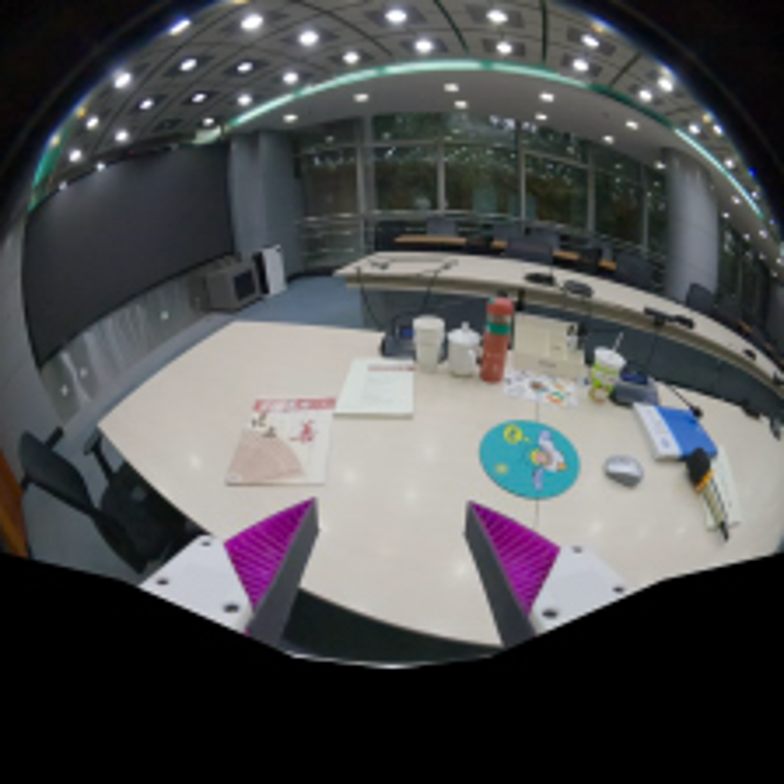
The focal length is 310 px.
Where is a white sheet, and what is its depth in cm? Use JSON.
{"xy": [376, 390], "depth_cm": 77.3}
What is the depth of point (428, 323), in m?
0.786
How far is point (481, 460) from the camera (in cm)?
57.2
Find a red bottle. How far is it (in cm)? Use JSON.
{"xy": [498, 337], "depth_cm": 72.8}
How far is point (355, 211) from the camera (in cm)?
470.6
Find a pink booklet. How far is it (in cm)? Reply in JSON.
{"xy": [285, 439], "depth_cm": 64.3}
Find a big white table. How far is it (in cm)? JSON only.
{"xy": [386, 474], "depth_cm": 56.0}
